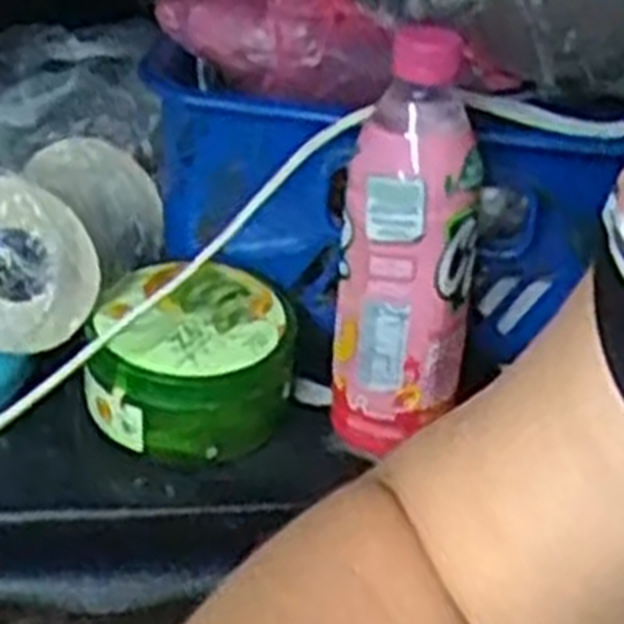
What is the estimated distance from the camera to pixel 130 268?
2.136 feet

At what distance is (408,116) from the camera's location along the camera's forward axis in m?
0.548

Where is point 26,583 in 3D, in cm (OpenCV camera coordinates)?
(-13.0, 12.3, 57.2)

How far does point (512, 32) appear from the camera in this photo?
23.59 inches

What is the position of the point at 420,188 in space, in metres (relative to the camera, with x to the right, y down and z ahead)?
(0.047, -0.055, 0.543)

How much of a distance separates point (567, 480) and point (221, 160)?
0.362m

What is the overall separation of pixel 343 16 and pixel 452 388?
199mm

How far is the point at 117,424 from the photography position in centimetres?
60.5

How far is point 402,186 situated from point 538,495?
0.251 m

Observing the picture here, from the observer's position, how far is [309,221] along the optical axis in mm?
640

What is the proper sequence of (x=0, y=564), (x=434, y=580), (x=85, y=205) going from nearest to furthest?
(x=434, y=580) → (x=0, y=564) → (x=85, y=205)

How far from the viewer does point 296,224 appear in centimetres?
64.0

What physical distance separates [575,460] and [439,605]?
0.217 ft

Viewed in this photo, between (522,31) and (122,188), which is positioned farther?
(122,188)

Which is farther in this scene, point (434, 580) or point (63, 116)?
point (63, 116)

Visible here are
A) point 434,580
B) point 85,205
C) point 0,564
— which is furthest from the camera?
point 85,205

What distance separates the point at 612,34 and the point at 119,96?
0.267m

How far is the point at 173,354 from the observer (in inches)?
23.07

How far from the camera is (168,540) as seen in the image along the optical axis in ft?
1.913

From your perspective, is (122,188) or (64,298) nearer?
(64,298)

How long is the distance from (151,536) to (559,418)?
311 millimetres

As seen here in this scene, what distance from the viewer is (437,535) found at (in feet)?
1.155

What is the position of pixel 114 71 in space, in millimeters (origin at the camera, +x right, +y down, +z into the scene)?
(-112, -136, 696)
